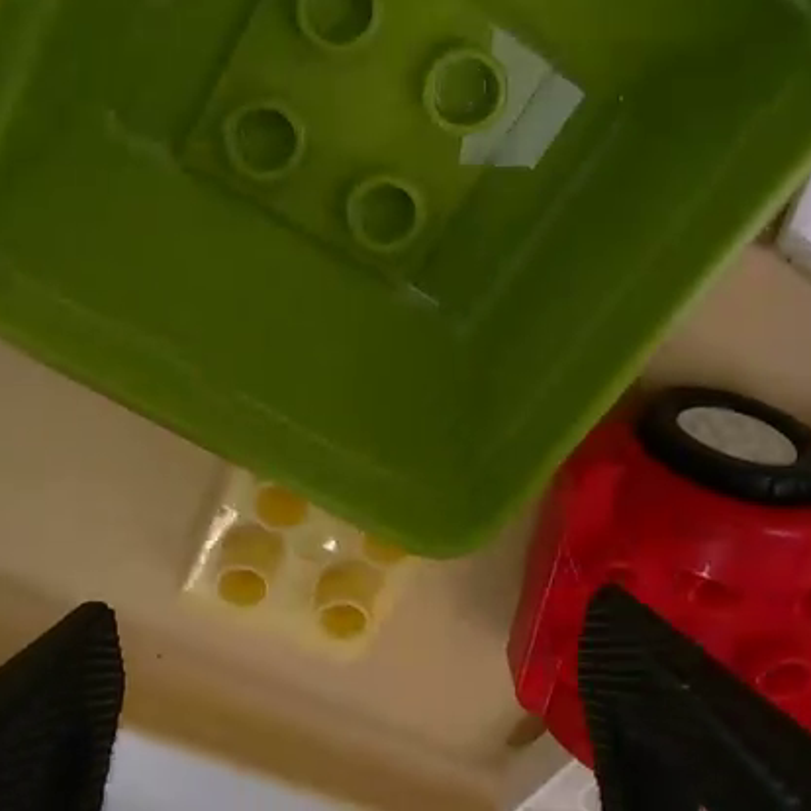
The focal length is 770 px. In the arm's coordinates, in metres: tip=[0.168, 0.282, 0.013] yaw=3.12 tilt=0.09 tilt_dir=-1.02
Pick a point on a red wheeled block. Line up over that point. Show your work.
Red wheeled block: pixel (739, 569)
Spot straight below the gripper: (359, 454)
Gap right in the image ≈ 0.058 m
Gap up in the image ≈ -0.005 m
Image right, in the arm's axes = (cos(yaw), sin(yaw)) = (cos(3.12), sin(3.12)) = (-1.000, 0.022)
Image up, in the arm's axes = (-sin(yaw), cos(yaw)) = (-0.022, -1.000)
Move = gap right × image right + gap up × image up = 0.058 × (-1.000, 0.022) + (-0.005) × (-0.022, -1.000) = (-0.058, 0.006) m
New position = tip + move = (0.168, 0.282) + (-0.058, 0.006) = (0.110, 0.288) m
Distance to move = √((-0.058)² + 0.006²) = 0.058 m
Lined up before moving (within 0.02 m)? 0.058 ≥ 0.02, so no
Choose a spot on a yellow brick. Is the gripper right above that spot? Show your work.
Yellow brick: pixel (292, 569)
Spot straight below the gripper: (359, 454)
Gap right in the image ≈ -0.012 m
Gap up in the image ≈ -0.017 m
Image right, in the arm's axes = (cos(yaw), sin(yaw)) = (cos(3.12), sin(3.12)) = (-1.000, 0.022)
Image up, in the arm's axes = (-sin(yaw), cos(yaw)) = (-0.022, -1.000)
Move = gap right × image right + gap up × image up = -0.012 × (-1.000, 0.022) + (-0.017) × (-0.022, -1.000) = (0.012, 0.017) m
New position = tip + move = (0.168, 0.282) + (0.012, 0.017) = (0.180, 0.299) m
Distance to move = √(0.012² + 0.017²) = 0.021 m
Lined up (within 0.02 m)? 0.021 ≥ 0.02, so no
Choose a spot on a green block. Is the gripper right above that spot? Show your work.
Green block: pixel (347, 177)
Spot straight below the gripper: (359, 454)
Gap right in the image ≈ 0.000 m
Gap up in the image ≈ 0.053 m
Image right, in the arm's axes = (cos(yaw), sin(yaw)) = (cos(3.12), sin(3.12)) = (-1.000, 0.022)
Image up, in the arm's axes = (-sin(yaw), cos(yaw)) = (-0.022, -1.000)
Move = gap right × image right + gap up × image up = 0.000 × (-1.000, 0.022) + 0.053 × (-0.022, -1.000) = (-0.001, -0.053) m
New position = tip + move = (0.168, 0.282) + (-0.001, -0.053) = (0.167, 0.229) m
Distance to move = √((-0.001)² + (-0.053)²) = 0.053 m
Lined up (within 0.02 m)? 0.053 ≥ 0.02, so no
